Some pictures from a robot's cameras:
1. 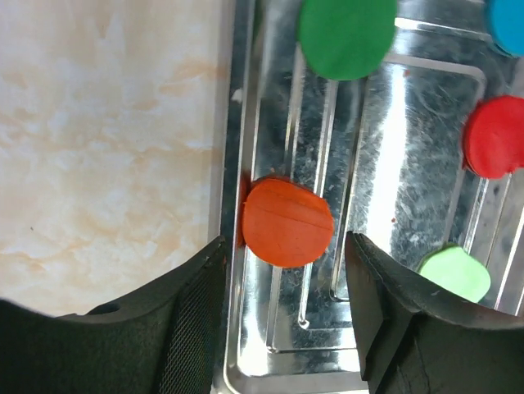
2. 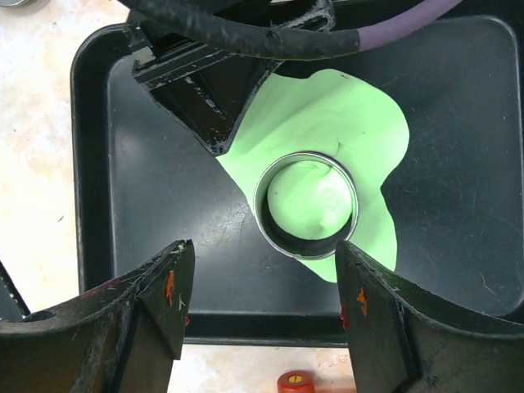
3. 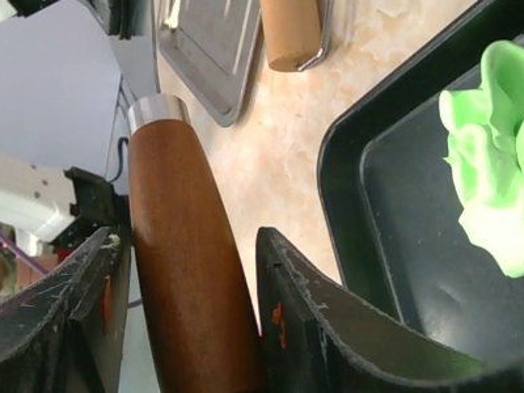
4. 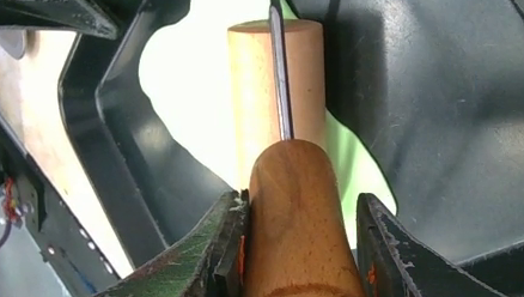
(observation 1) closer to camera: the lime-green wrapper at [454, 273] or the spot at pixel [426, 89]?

Between the lime-green wrapper at [454, 273] and the spot at pixel [426, 89], the one that comes first in depth is the spot at pixel [426, 89].

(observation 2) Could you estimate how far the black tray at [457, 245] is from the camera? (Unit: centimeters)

From the lens, the black tray at [457, 245] is about 24.6 cm away.

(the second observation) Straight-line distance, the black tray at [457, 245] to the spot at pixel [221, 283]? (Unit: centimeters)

A string stretched from the black tray at [457, 245] to the spot at pixel [221, 283] would measure 17.6 cm.

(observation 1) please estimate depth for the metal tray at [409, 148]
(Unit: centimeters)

The metal tray at [409, 148] sits 23.8 cm from the camera.

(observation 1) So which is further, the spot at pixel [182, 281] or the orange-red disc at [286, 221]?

Of the spot at pixel [182, 281] and the orange-red disc at [286, 221], the more remote from the camera is the orange-red disc at [286, 221].

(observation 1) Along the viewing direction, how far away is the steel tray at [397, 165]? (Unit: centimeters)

Relative to the camera, the steel tray at [397, 165] sits at a depth of 24.0 cm.

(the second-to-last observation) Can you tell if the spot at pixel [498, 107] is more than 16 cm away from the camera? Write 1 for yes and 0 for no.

1

